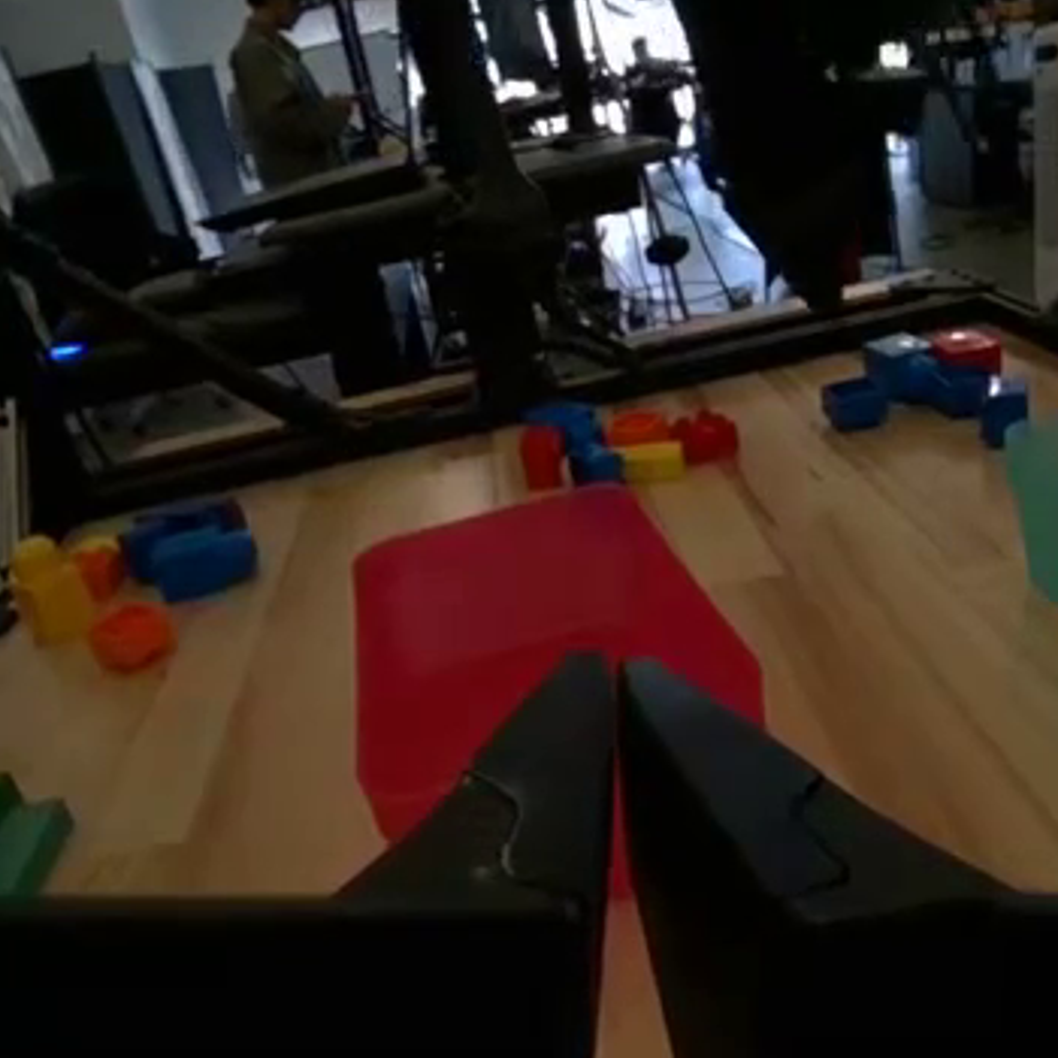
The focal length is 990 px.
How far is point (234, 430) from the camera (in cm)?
84.5
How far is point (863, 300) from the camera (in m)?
0.820
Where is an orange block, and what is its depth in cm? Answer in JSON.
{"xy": [131, 639], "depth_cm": 52.7}
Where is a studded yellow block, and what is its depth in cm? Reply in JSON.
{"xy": [654, 460], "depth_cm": 60.1}
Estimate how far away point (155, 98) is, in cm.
394.6
